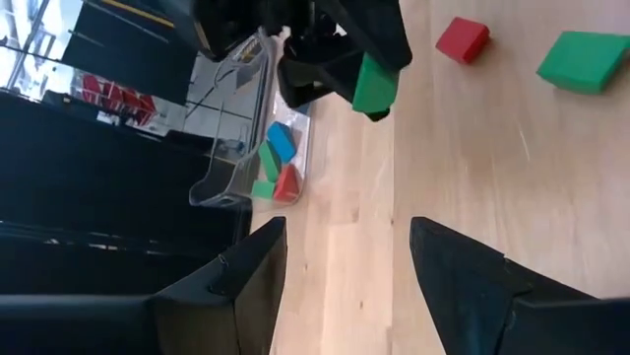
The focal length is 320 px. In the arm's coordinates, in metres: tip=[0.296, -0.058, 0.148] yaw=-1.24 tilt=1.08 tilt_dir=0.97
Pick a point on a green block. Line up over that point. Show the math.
Green block: at (585, 55)
Going straight down, the gripper lands at: (522, 280)
Offset right in the image ≈ 0.075 m
Offset up in the image ≈ 0.123 m
Image right, in the arm's axes = (cos(yaw), sin(yaw)) = (cos(-1.24), sin(-1.24)) = (0.325, -0.946)
Image up, in the arm's axes = (-sin(yaw), cos(yaw)) = (0.946, 0.325)
Move = offset right · image right + offset up · image up = 0.075 · (0.325, -0.946) + 0.123 · (0.946, 0.325) = (0.141, -0.031) m
Target = tip + move = (0.296, -0.058) + (0.141, -0.031) = (0.437, -0.089) m
Length of the move = √(0.141² + (-0.031)²) = 0.144 m
Lined up already (within 0.02 m)? 0.144 ≥ 0.02, so no
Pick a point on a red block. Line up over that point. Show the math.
Red block: at (465, 37)
Going straight down, the gripper lands at: (522, 280)
Offset right in the image ≈ 0.013 m, ignoring height (the point only appears left of the landing spot because of the viewpoint)
Offset up in the image ≈ 0.195 m
Image right, in the arm's axes = (cos(yaw), sin(yaw)) = (cos(-1.24), sin(-1.24)) = (0.325, -0.946)
Image up, in the arm's axes = (-sin(yaw), cos(yaw)) = (0.946, 0.325)
Move = offset right · image right + offset up · image up = 0.013 · (0.325, -0.946) + 0.195 · (0.946, 0.325) = (0.189, 0.051) m
Target = tip + move = (0.296, -0.058) + (0.189, 0.051) = (0.485, -0.007) m
Length of the move = √(0.189² + 0.051²) = 0.196 m
Lined up already (within 0.02 m)? 0.196 ≥ 0.02, so no
